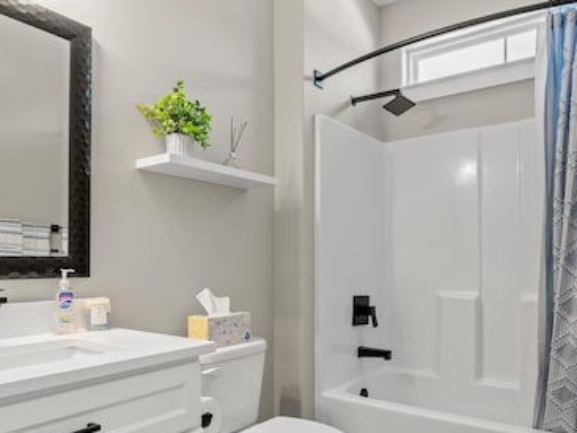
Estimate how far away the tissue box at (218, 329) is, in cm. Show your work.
Endpoints: (186, 332), (250, 327)
True size ≈ 25.2 cm
Apparent size = √((250 - 186)² + (332 - 327)²) = 64 px
Focal length ≈ 470 px
Distance = focal length × true size / apparent size = 470 × 25.2 / 64 = 185.1 cm
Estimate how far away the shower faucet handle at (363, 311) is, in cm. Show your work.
Endpoints: (365, 295), (365, 325)
True size ≈ 17.6 cm
Apparent size = 325 - 295 = 30 px
Distance = focal length × true size / apparent size = 470 × 17.6 / 30 = 275.7 cm
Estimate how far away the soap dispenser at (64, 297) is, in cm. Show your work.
Endpoints: (65, 268), (64, 333)
True size ≈ 19.7 cm
Apparent size = √((65 - 64)² + (333 - 268)²) = 65 px
Distance = focal length × true size / apparent size = 470 × 19.7 / 65 = 142.4 cm
